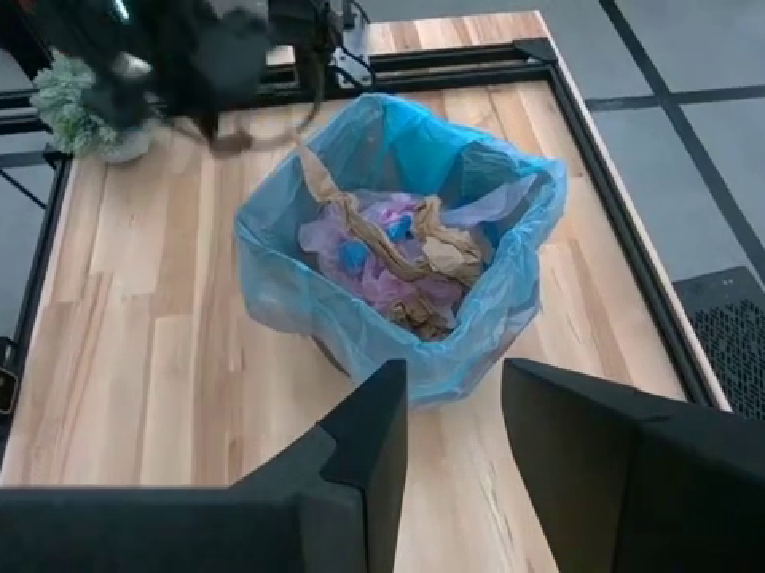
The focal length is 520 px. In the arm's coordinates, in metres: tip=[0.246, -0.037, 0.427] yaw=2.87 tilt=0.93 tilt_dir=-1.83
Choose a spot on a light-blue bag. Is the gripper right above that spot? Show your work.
Light-blue bag: pixel (388, 148)
Spot straight below the gripper: (423, 562)
Offset right in the picture ≈ -0.031 m
Offset up in the picture ≈ 0.324 m
Picture right, in the arm's axes = (cos(yaw), sin(yaw)) = (cos(2.87), sin(2.87)) = (-0.963, 0.268)
Picture up, in the arm's axes = (-sin(yaw), cos(yaw)) = (-0.268, -0.963)
Move = offset right × picture right + offset up × picture up = -0.031 × (-0.963, 0.268) + 0.324 × (-0.268, -0.963) = (-0.057, -0.320) m
Goal = tip + move = (0.246, -0.037) + (-0.057, -0.320) = (0.189, -0.357) m
Length of the move = √((-0.057)² + (-0.320)²) = 0.325 m
Lined up (within 0.02 m)? 0.325 ≥ 0.02, so no
